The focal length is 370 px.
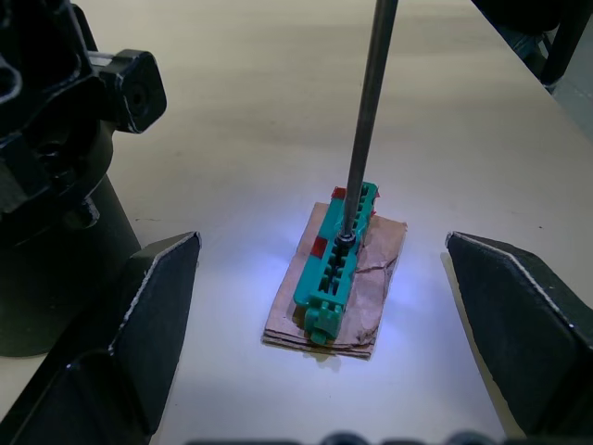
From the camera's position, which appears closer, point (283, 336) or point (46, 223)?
point (46, 223)

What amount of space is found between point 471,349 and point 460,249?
26 mm

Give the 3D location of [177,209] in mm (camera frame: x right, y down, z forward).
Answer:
(-40, -4, 123)

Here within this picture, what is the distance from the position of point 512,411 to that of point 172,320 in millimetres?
74

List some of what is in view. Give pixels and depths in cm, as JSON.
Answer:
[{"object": "green block", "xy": [334, 260], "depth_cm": 9.6}]

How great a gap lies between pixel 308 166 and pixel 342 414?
0.087 metres

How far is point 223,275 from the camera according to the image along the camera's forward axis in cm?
10.4

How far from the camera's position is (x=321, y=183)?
13.3 cm

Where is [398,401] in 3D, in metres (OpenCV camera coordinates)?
(0.022, 0.040, 0.080)

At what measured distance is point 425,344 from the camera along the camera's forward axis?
0.297 feet

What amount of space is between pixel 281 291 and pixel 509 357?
5.4 centimetres

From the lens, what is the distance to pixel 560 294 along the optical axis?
0.066 metres

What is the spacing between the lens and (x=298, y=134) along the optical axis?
0.154 meters

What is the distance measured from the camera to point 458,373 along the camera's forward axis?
0.278ft

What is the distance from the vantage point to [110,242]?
0.087 m

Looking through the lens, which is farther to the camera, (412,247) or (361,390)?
(412,247)

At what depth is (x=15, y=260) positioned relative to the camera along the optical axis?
6.8 cm
